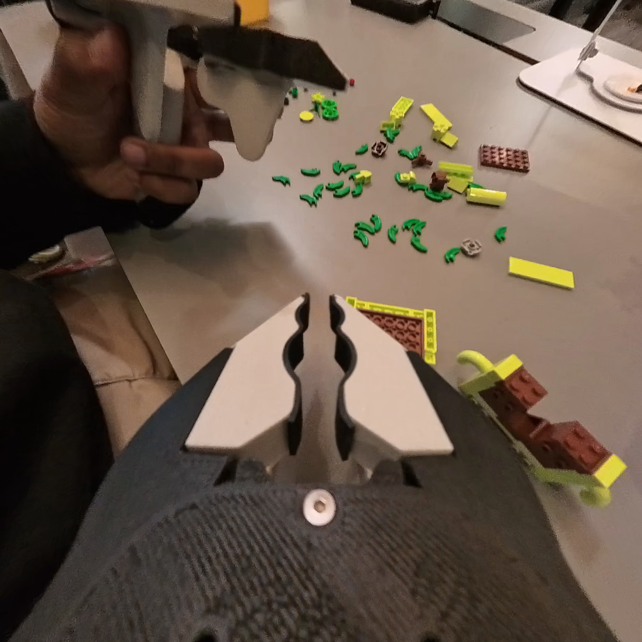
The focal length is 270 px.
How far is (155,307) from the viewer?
0.200 metres

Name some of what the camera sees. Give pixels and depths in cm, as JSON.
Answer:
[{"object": "small brown studded plate", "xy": [504, 162], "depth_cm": 27.9}, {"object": "long smooth lime tile", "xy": [540, 277], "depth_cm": 21.6}, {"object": "smooth grey desk", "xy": [382, 52], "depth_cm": 39.0}, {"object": "stepped brown-brick block", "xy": [543, 431], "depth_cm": 14.4}]

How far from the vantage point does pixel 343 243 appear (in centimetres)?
23.1

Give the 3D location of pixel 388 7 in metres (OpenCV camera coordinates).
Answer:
(0.110, -0.512, 0.440)

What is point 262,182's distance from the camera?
0.264 m

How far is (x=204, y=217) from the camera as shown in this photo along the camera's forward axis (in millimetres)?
242

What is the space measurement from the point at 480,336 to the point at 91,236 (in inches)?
14.45

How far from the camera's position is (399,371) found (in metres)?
0.085

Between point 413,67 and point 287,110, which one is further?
point 413,67

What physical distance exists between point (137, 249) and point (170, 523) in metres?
0.236

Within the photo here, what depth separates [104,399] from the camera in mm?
190

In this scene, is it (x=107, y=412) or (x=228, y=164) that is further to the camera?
(x=228, y=164)

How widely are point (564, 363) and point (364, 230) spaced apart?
0.178 metres

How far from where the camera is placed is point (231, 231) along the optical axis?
0.235m

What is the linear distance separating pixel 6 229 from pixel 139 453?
10.04 inches

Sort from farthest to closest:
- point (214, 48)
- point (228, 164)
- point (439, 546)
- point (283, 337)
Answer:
point (228, 164) > point (214, 48) > point (283, 337) > point (439, 546)

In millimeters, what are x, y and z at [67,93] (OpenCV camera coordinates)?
(-131, -118, 140)

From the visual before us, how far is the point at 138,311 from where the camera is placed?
242 mm
